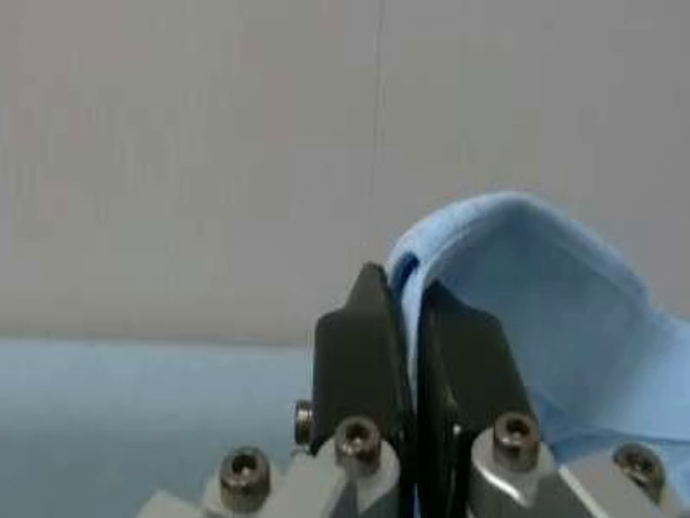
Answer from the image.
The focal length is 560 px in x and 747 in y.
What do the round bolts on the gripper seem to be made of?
Shiny metal
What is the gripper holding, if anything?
It is holding a piece of light blue cloth.
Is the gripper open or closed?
The gripper is closed, with its fingers nearly together.
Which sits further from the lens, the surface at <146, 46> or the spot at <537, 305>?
the surface at <146, 46>
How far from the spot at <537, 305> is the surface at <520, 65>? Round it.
47 centimeters
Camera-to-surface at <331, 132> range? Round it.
59 centimeters
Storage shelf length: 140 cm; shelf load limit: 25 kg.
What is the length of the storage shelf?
140 cm
